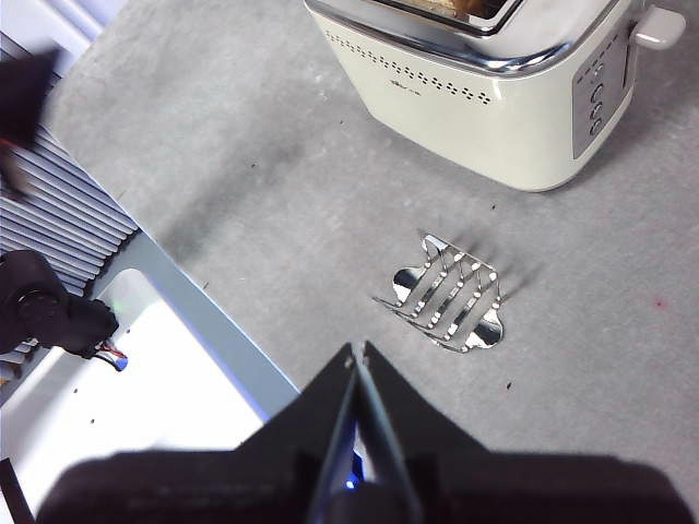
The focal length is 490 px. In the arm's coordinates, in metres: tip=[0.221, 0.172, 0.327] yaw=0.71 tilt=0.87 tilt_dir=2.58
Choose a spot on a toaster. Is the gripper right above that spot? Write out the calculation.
Toaster: pixel (492, 88)
Going straight down, the gripper lands at: (486, 463)
Error right in the picture ≈ 0.043 m
Error up in the picture ≈ 0.214 m
Picture right, in the arm's axes = (cos(yaw), sin(yaw)) = (cos(0.71), sin(0.71)) = (0.758, 0.652)
Picture up, in the arm's axes = (-sin(yaw), cos(yaw)) = (-0.652, 0.758)
Move = error right * picture right + error up * picture up = 0.043 * (0.758, 0.652) + 0.214 * (-0.652, 0.758) = (-0.107, 0.190) m
Target = tip + move = (0.221, 0.172) + (-0.107, 0.190) = (0.114, 0.362) m
Distance to move = sqrt((-0.107)^2 + 0.190^2) = 0.218 m
Lined up (within 0.02 m)? 0.218 >= 0.02, so no
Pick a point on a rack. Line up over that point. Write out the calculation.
Rack: pixel (448, 296)
Going straight down, the gripper lands at: (486, 463)
Error right in the picture ≈ -0.018 m
Error up in the picture ≈ 0.139 m
Picture right, in the arm's axes = (cos(yaw), sin(yaw)) = (cos(0.71), sin(0.71)) = (0.758, 0.652)
Picture up, in the arm's axes = (-sin(yaw), cos(yaw)) = (-0.652, 0.758)
Move = error right * picture right + error up * picture up = -0.018 * (0.758, 0.652) + 0.139 * (-0.652, 0.758) = (-0.104, 0.094) m
Target = tip + move = (0.221, 0.172) + (-0.104, 0.094) = (0.117, 0.266) m
Distance to move = sqrt((-0.104)^2 + 0.094^2) = 0.140 m
Lined up before the move (within 0.02 m)? 0.140 >= 0.02, so no
